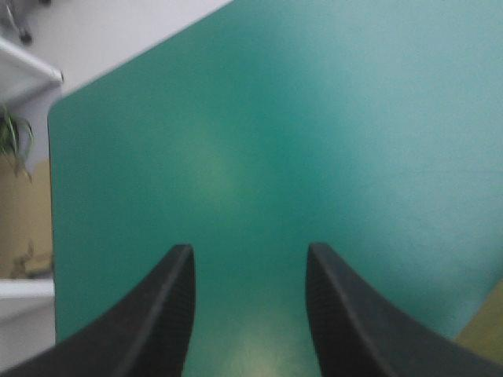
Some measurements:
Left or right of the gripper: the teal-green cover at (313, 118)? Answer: right
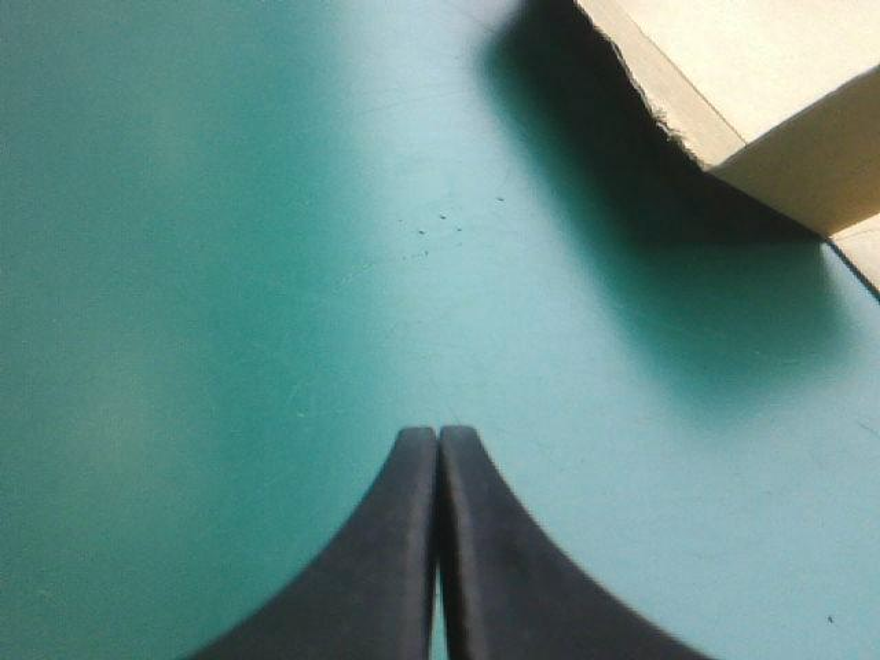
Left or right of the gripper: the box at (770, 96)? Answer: right
